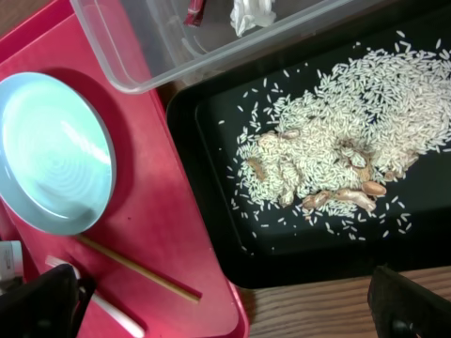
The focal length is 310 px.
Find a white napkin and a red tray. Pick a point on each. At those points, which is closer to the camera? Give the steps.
White napkin: pixel (251, 14), depth ≈ 22.4 cm
Red tray: pixel (148, 226), depth ≈ 34.0 cm
Compare the depths: 22.4 < 34.0
Answer: white napkin
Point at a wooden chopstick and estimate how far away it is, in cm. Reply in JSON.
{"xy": [184, 294], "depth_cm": 34.7}
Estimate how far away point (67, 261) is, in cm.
39.6
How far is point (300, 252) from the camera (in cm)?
29.3
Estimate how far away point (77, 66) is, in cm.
31.4
